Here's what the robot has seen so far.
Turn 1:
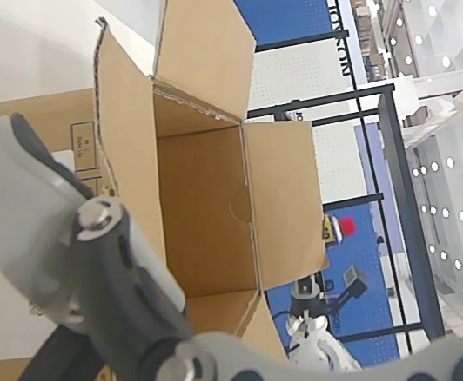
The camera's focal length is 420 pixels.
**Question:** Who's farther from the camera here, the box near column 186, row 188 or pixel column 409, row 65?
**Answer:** pixel column 409, row 65

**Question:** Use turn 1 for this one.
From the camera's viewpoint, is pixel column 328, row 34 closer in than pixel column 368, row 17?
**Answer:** yes

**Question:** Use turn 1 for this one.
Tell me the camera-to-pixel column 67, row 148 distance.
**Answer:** roughly 0.30 m

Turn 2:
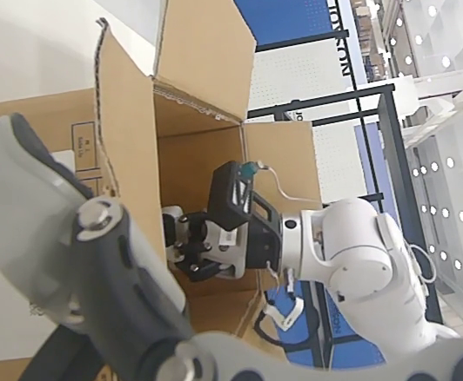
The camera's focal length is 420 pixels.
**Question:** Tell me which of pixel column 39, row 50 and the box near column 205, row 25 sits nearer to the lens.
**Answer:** the box near column 205, row 25

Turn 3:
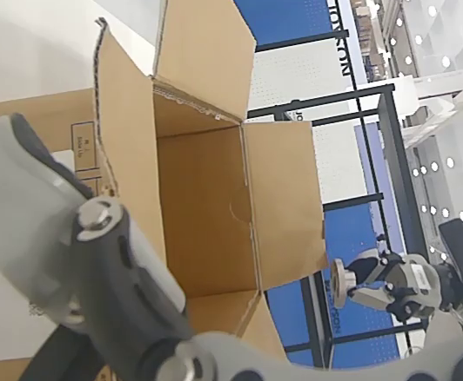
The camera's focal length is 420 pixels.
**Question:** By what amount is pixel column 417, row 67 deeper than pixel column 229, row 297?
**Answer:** roughly 4.70 m

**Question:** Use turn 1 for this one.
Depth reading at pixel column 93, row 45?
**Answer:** roughly 0.54 m

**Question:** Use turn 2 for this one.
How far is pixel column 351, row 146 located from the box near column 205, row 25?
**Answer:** roughly 2.97 m

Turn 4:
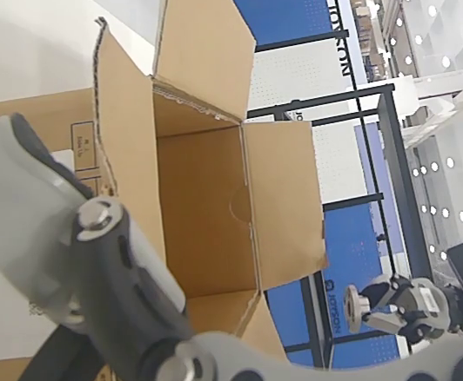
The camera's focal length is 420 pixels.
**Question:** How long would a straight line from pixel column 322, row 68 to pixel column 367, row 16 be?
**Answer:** roughly 2.51 m

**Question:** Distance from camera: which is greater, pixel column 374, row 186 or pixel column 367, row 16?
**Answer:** pixel column 367, row 16

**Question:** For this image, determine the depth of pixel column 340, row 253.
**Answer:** roughly 3.22 m

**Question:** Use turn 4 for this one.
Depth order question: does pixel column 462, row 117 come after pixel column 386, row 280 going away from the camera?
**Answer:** yes

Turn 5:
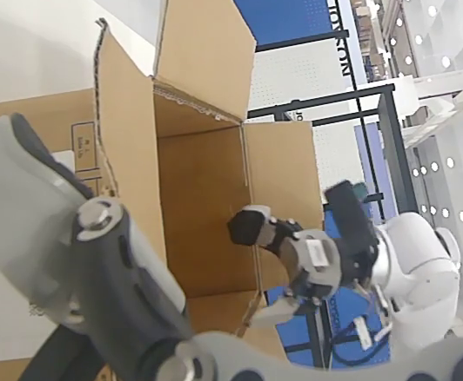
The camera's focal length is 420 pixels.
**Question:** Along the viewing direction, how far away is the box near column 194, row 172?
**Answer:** roughly 0.60 m

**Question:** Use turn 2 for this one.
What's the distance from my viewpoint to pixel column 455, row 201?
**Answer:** roughly 5.70 m

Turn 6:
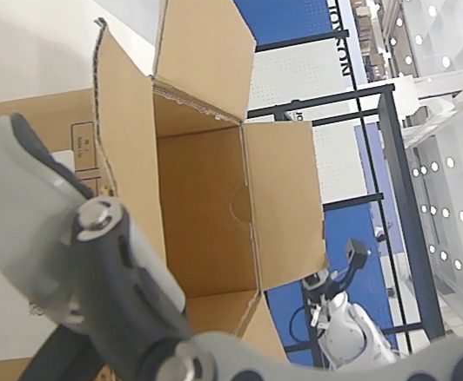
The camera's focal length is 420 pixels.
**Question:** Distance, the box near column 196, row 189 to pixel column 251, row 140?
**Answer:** roughly 0.10 m

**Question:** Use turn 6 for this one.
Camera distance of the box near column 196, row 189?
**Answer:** roughly 0.60 m

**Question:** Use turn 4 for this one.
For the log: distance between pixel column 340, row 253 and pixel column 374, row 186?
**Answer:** roughly 0.57 m

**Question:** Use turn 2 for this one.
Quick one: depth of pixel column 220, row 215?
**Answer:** roughly 0.43 m

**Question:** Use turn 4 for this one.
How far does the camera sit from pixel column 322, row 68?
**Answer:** roughly 3.19 m

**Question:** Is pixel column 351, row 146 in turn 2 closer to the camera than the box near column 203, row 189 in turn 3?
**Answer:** no

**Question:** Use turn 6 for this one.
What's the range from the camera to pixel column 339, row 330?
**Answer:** roughly 0.85 m

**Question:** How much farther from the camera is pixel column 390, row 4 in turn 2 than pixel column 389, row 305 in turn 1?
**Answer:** 1.87 m

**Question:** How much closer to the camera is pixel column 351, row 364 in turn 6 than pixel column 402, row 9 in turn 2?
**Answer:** 4.24 m

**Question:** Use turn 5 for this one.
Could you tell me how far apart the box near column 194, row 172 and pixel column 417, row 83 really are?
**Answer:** roughly 5.52 m

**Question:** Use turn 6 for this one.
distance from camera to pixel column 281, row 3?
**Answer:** roughly 3.26 m

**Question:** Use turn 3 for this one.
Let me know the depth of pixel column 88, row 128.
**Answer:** roughly 0.31 m

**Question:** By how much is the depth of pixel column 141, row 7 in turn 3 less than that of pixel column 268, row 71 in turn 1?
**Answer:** 0.97 m

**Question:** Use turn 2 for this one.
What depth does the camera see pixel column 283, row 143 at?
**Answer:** roughly 0.61 m

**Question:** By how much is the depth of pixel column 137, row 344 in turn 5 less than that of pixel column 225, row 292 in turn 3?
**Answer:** 0.52 m

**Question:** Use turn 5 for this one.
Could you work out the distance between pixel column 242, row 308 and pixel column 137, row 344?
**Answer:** roughly 0.47 m

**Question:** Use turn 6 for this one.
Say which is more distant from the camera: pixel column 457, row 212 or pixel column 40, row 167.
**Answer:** pixel column 457, row 212

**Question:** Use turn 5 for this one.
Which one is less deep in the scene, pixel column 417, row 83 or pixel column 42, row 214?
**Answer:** pixel column 42, row 214

